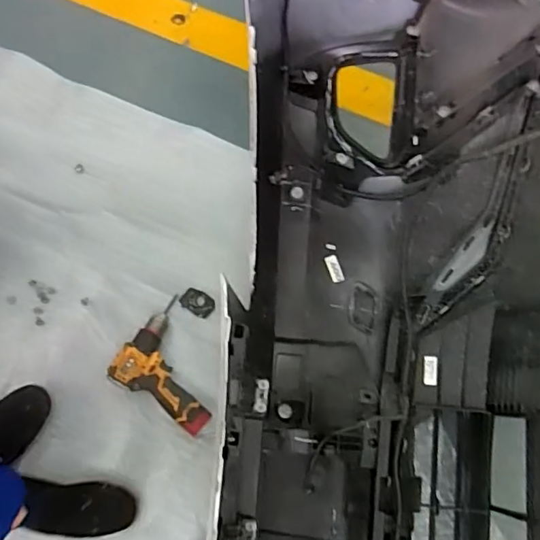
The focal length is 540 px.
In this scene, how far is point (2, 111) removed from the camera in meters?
1.133

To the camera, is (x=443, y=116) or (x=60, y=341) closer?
(x=443, y=116)

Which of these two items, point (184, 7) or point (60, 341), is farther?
point (184, 7)

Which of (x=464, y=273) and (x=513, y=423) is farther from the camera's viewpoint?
(x=513, y=423)

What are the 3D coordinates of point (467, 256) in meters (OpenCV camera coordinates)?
(0.350, -0.025, 0.958)

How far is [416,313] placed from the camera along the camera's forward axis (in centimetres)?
94.3

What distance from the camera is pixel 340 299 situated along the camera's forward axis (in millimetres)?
973

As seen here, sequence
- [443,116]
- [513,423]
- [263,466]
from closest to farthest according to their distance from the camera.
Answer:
1. [443,116]
2. [263,466]
3. [513,423]

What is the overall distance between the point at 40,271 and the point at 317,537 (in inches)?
28.10

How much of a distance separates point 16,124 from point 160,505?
0.810m

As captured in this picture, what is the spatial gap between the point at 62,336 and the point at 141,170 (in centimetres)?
36.8

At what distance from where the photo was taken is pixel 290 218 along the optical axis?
0.956 metres

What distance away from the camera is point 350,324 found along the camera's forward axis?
970mm

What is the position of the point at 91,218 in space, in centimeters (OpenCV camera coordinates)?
(-36.0, -10.4, 109.0)

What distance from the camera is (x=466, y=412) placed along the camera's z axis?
3.026 ft

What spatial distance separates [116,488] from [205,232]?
501 mm

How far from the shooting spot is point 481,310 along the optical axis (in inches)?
36.73

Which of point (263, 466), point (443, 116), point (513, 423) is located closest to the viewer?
point (443, 116)

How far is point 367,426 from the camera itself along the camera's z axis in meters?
0.907

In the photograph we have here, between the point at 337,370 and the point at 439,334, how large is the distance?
188 mm

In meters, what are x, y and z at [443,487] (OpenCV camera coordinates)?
(0.311, 0.388, 0.966)

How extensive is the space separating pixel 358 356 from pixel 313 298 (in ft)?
0.426

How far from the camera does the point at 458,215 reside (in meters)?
0.939
